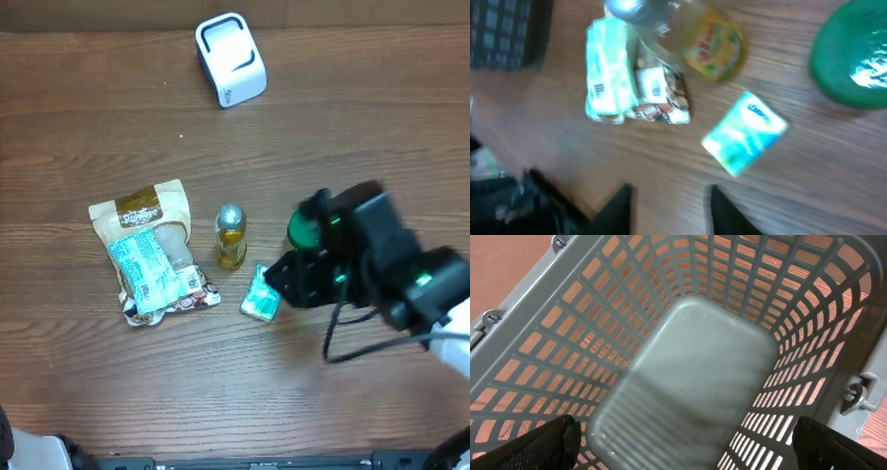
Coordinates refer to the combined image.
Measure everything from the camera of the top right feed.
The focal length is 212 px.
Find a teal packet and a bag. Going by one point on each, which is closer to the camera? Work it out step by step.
Teal packet: at (745, 132), depth ~ 20.5 cm
Bag: at (626, 78), depth ~ 24.9 cm
Compare the depths: 20.5 < 24.9
Answer: teal packet
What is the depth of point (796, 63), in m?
0.206
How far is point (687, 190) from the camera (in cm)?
27.0
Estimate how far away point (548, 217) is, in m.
0.365
